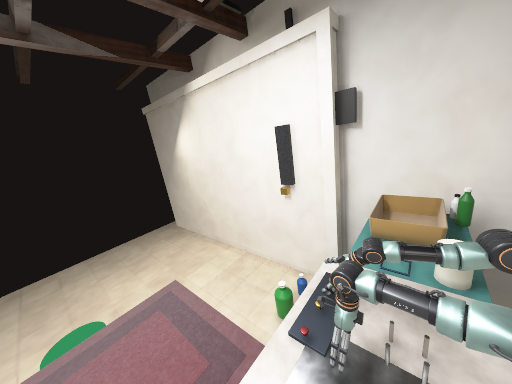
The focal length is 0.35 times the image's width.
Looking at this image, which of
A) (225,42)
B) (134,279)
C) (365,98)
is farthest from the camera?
(134,279)

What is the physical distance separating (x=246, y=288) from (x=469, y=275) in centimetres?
180.7

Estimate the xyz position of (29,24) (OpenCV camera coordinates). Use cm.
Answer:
(-166.2, -122.9, 142.7)

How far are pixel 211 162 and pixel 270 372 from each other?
241.4cm

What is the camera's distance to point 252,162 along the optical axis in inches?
87.11

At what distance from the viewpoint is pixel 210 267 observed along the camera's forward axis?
8.413 ft

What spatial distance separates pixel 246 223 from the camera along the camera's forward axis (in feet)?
8.571

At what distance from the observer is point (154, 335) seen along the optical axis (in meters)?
1.702

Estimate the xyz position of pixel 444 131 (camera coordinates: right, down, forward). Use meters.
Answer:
(1.228, -0.394, 1.267)

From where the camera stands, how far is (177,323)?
1.789 meters

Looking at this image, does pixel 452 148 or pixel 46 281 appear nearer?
pixel 452 148

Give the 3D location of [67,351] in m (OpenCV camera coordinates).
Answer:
(-1.657, 1.402, 1.710)

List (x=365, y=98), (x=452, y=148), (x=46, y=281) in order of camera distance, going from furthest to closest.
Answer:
1. (x=46, y=281)
2. (x=365, y=98)
3. (x=452, y=148)

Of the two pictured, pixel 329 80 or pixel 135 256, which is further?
pixel 135 256

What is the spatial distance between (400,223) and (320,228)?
0.886 m

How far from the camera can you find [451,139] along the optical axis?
49.51 inches

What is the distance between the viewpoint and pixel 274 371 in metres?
0.576

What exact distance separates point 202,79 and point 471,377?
2788 millimetres

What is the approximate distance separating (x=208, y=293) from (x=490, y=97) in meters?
2.682

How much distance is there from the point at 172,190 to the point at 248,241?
77.19 inches

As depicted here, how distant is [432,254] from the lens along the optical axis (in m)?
0.597

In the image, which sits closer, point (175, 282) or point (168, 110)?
point (175, 282)

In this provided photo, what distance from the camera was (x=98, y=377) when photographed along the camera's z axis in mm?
1440
